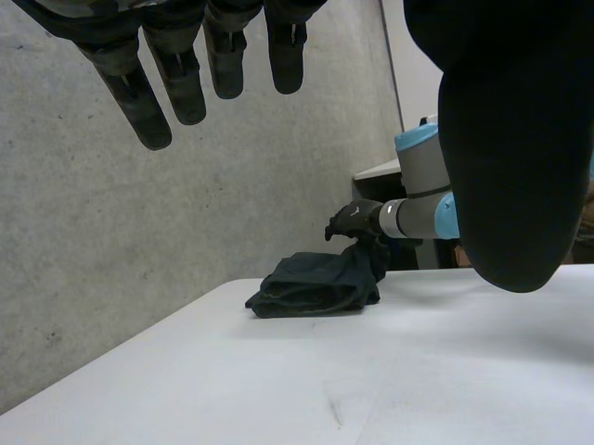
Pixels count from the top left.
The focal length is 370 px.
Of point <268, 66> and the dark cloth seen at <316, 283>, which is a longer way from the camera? point <268, 66>
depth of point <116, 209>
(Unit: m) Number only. 0.740
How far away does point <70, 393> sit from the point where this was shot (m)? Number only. 0.561
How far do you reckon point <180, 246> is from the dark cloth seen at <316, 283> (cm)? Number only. 41.7
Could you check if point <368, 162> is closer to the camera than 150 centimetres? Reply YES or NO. NO
